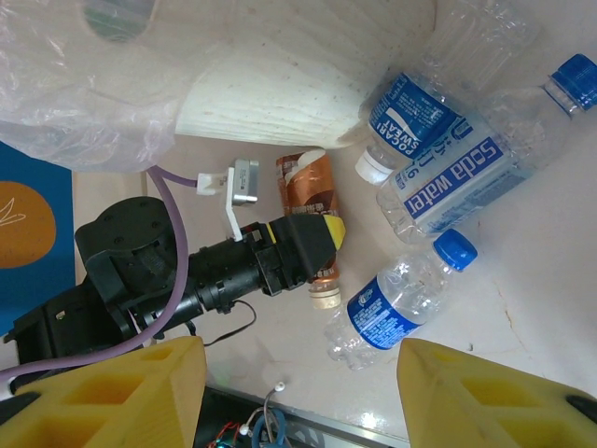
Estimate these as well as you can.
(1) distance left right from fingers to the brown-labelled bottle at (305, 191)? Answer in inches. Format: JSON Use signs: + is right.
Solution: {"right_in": 0.2}
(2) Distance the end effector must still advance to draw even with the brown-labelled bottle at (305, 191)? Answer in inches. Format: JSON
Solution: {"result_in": 10.4}
